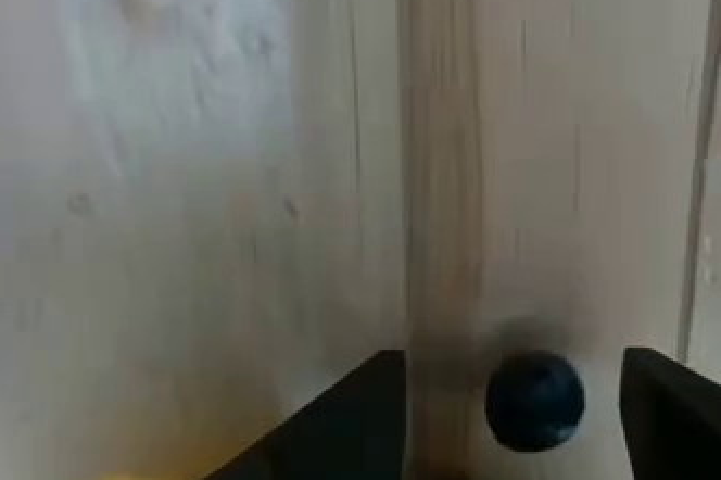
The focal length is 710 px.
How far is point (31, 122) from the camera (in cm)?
9.4
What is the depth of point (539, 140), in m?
0.10
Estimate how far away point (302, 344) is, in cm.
10.7
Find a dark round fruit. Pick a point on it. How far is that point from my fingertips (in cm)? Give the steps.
Where the fingertips would meet: pixel (528, 389), depth ~ 10.9 cm
Dark round fruit: pixel (535, 398), depth ~ 10.8 cm
Forward = object depth - fingertip depth = 10.8 - 10.9 = -0.1 cm
Right of the fingertips ~ 0.1 cm
Down from the fingertips ~ 0.1 cm
Straight-line distance = sqrt(forward**2 + right**2 + down**2) = sqrt((-0.1)**2 + 0.1**2 + 0.1**2) = 0.2 cm
